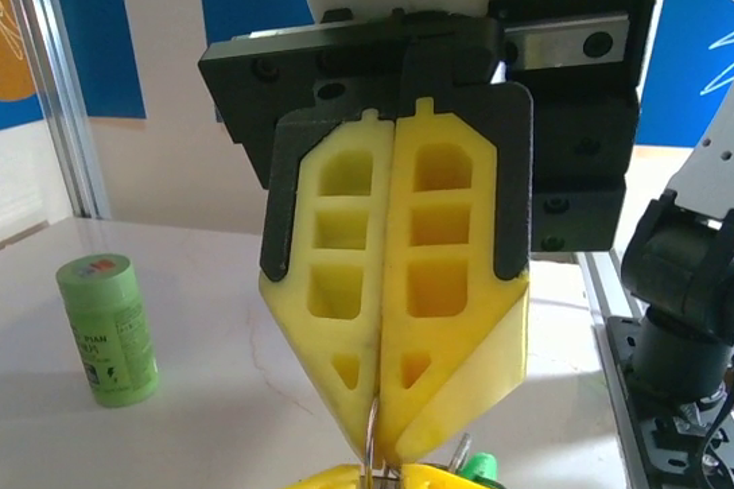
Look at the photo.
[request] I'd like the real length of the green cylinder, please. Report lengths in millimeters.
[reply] 116mm
